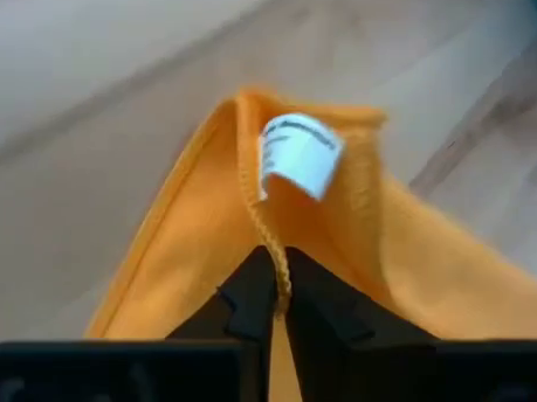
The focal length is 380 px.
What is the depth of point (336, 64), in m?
0.158
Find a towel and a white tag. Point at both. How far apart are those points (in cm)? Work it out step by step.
Towel: pixel (389, 244), depth: about 15.4 cm
White tag: pixel (301, 147), depth: about 9.3 cm
Gap in the image plane: about 5.5 cm
Depth gap = 15.4 - 9.3 = 6.1 cm
Total distance = sqrt(gap in the image plane^2 + depth gap^2) = sqrt(5.5^2 + 6.1^2) = 8.2 cm
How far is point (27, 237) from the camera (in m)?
0.106
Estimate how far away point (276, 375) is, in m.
0.128
